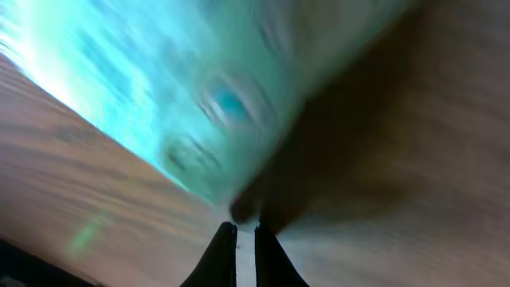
Operator question: how far should I jog the arm left/right and up/down to center on the crinkled teal foil packet near (188, 74) (metres)? A rough figure will do. Digits only. Count left and up as positive. +0.02, +0.06
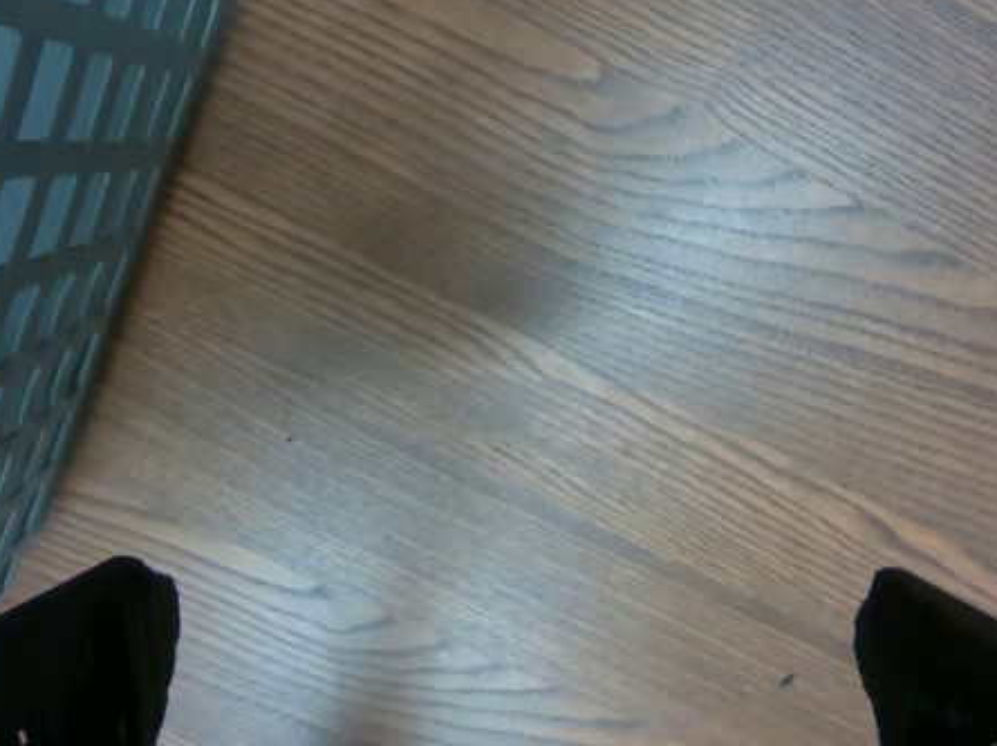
Operator question: how far should I jog the arm left/right and up/down to center on the grey plastic basket near (1, 54) (metres)? A rough figure will do. Digits only. Use signs: + is left and up. +0.11, +0.06
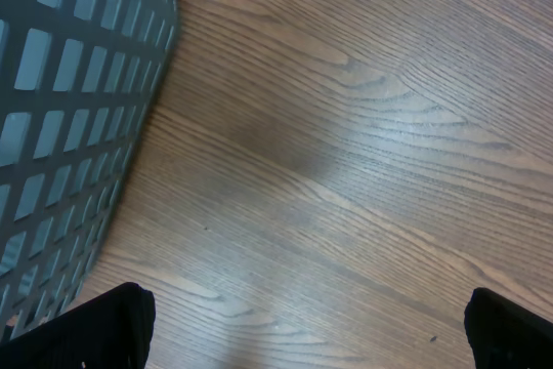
Operator question: how far should I jog the arm left/right and up/down to center on the grey plastic basket near (74, 52) (metres)? A rough figure will do. Digits only. Positive means left and up. +0.11, +0.06
